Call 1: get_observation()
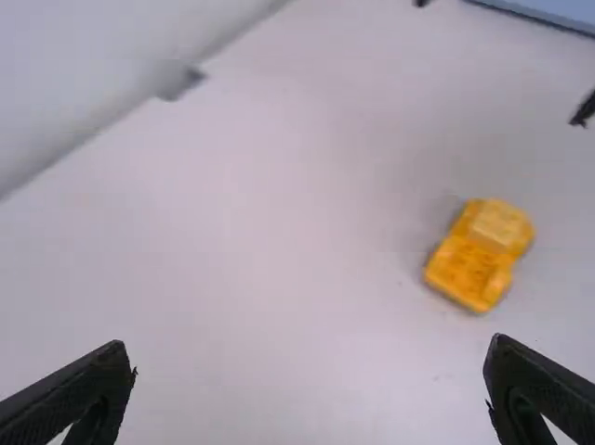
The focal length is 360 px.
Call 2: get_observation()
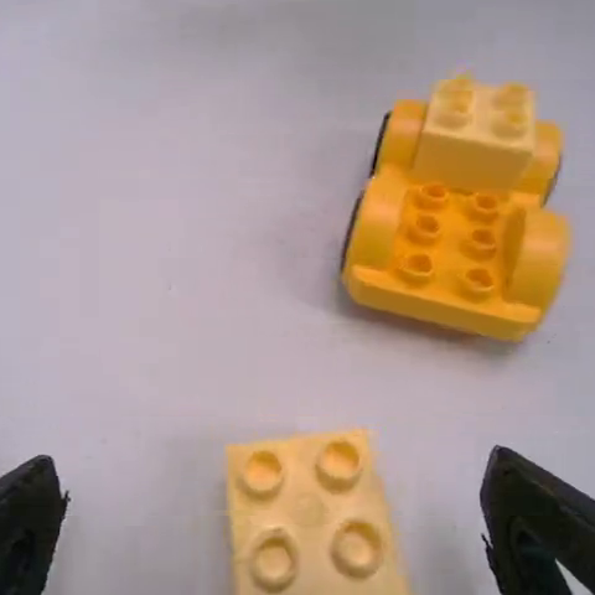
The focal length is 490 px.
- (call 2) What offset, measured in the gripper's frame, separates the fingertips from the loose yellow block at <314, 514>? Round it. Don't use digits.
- right: one centimetre, down: one centimetre, back: zero centimetres
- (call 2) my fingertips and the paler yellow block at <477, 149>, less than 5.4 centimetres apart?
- no
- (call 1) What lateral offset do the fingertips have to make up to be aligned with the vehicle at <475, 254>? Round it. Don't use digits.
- right: thirteen centimetres
